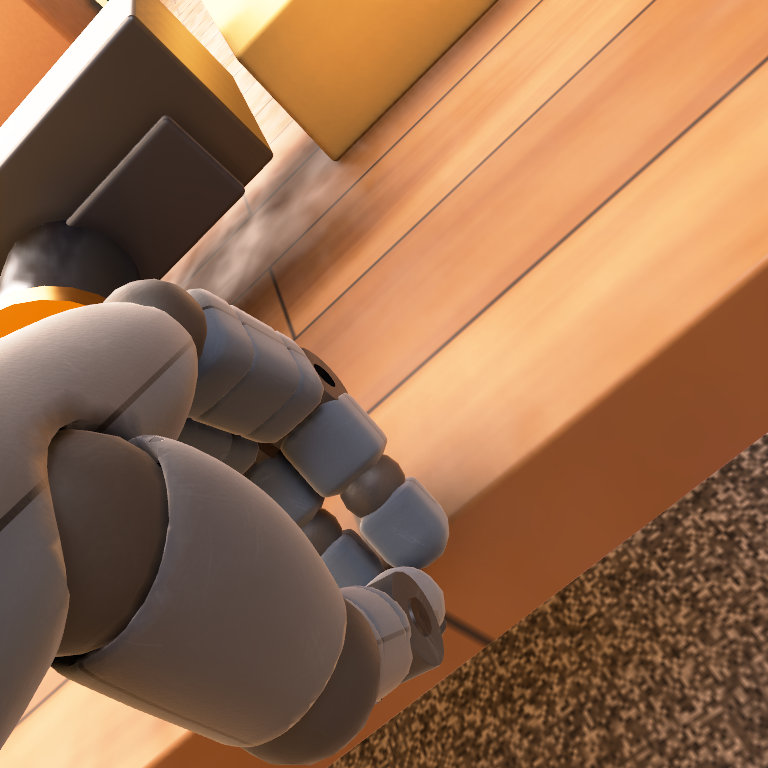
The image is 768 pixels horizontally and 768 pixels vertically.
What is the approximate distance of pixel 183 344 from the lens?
102 mm

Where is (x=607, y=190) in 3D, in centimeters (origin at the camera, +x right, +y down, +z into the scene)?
(5.8, -5.1, 18.4)

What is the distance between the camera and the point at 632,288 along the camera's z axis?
0.524 feet

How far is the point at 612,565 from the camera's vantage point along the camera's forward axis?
0.931m

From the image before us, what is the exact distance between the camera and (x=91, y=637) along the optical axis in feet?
0.225

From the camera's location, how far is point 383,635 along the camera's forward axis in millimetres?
106

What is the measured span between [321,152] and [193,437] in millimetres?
231

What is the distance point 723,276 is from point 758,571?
796 mm

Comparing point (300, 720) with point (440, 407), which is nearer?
point (300, 720)

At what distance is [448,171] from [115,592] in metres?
0.204

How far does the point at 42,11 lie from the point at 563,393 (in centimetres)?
102.1

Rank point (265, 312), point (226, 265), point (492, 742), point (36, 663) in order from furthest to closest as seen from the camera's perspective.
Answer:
point (492, 742), point (226, 265), point (265, 312), point (36, 663)

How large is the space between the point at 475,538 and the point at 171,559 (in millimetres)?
105

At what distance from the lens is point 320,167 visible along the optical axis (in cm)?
32.0

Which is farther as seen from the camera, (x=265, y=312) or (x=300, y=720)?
(x=265, y=312)

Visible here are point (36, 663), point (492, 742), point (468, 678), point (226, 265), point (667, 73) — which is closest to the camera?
point (36, 663)

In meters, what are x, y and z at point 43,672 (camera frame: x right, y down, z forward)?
(-0.029, 0.025, 0.061)

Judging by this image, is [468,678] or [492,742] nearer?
[492,742]

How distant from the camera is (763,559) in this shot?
32.13 inches

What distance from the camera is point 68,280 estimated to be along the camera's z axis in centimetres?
19.9

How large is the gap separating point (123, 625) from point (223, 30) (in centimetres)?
31.4

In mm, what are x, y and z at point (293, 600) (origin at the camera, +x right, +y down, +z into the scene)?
(-10, 25, 81)

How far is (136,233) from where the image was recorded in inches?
9.35
